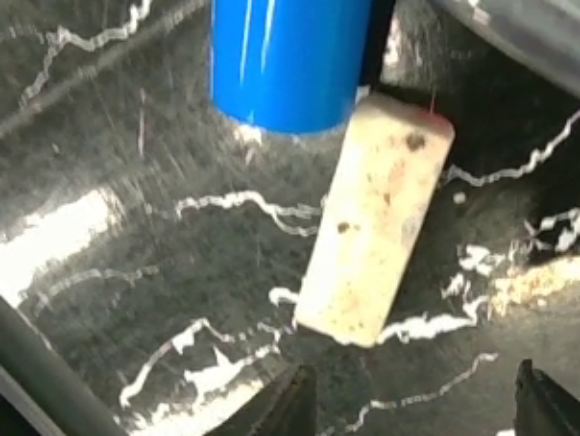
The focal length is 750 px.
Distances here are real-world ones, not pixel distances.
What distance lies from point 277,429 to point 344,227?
5.8cm

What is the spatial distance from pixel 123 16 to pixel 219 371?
0.298 feet

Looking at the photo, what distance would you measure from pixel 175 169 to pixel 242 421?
3.18 inches

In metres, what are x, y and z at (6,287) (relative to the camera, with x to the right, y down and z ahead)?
(-0.074, 0.019, 0.212)

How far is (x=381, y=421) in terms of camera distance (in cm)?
19.5

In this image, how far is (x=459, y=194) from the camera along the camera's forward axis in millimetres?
161

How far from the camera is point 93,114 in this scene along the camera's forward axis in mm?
181

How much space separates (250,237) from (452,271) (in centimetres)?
4.8

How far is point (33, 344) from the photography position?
0.723 ft

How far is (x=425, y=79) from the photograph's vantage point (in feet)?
0.50

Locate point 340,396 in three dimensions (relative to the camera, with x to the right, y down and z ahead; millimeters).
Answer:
(13, 47, 195)

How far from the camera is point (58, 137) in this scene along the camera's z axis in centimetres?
18.6

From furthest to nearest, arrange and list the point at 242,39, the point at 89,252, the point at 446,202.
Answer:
the point at 89,252
the point at 446,202
the point at 242,39

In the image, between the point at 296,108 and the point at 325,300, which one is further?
the point at 325,300

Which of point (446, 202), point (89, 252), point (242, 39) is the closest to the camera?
point (242, 39)

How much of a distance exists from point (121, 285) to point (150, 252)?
0.047 ft

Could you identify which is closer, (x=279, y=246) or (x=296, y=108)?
(x=296, y=108)

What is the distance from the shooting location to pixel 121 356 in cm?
21.1

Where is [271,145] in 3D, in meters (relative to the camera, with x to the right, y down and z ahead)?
(-0.003, -0.016, 0.170)

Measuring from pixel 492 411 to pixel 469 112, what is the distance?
0.257 ft

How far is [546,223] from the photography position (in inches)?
6.20

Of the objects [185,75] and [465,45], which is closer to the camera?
[465,45]

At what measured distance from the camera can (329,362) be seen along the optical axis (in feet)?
0.63
